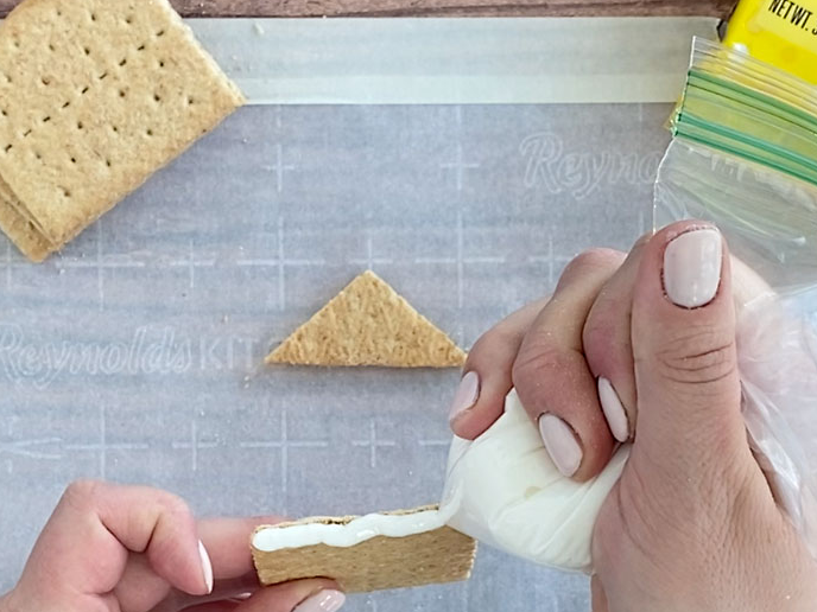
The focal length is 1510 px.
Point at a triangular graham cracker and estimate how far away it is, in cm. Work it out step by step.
Location: (368, 333)
Edges: (274, 349), (464, 354)
Apparent span = sqrt((464 - 274)^2 + (354 - 349)^2) = 190 px
Real span ≈ 5.2 cm
Depth = focal length * real span / apparent span = 1510 * 5.2 / 190 = 41.3 cm
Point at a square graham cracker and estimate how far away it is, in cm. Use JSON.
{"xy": [86, 91], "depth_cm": 40.8}
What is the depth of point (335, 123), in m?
0.422
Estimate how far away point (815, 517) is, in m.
0.304
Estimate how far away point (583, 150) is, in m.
0.422
